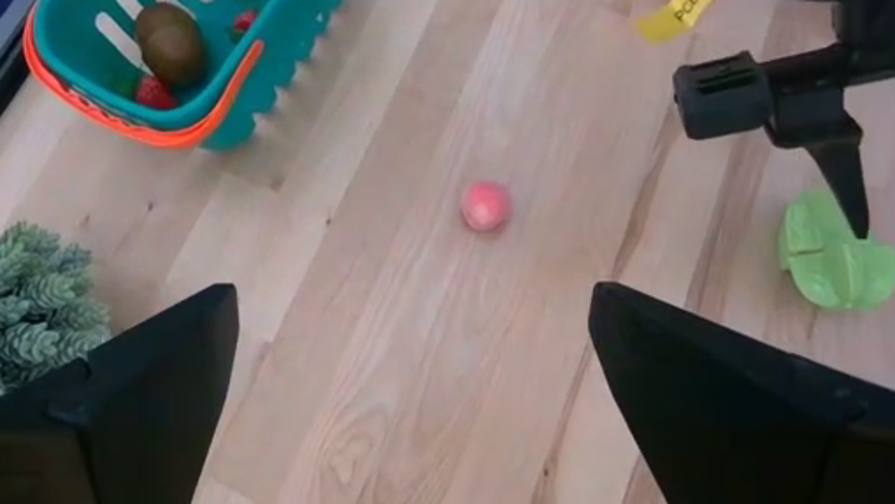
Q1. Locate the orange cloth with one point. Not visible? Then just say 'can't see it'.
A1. can't see it

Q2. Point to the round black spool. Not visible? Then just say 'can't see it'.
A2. can't see it

Q3. How far does the hand need to go straight ahead to be even with the pink-red ball near 485,208, in cm? Answer in a sentence. Not visible? Then just say 'can't see it'.
A3. In the pointing direction, the distance still to close between the jaws and the pink-red ball near 485,208 is 25.4 centimetres.

